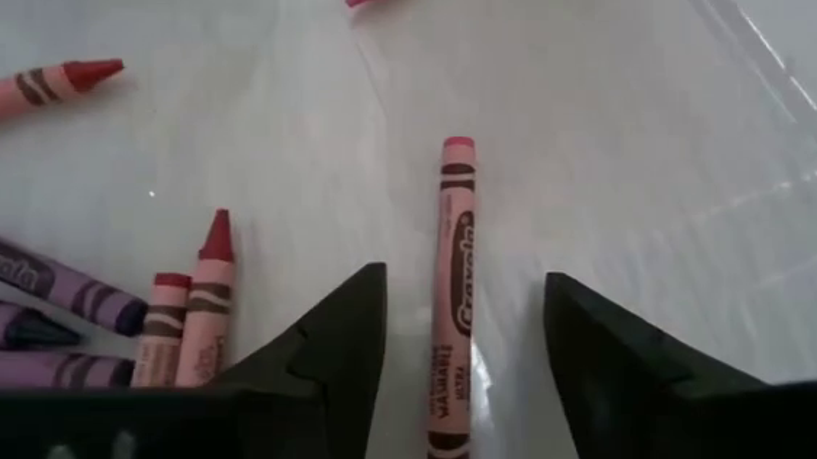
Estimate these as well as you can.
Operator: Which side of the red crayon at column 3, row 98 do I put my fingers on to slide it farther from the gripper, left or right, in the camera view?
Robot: right
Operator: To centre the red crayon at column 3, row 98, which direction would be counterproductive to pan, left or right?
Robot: right
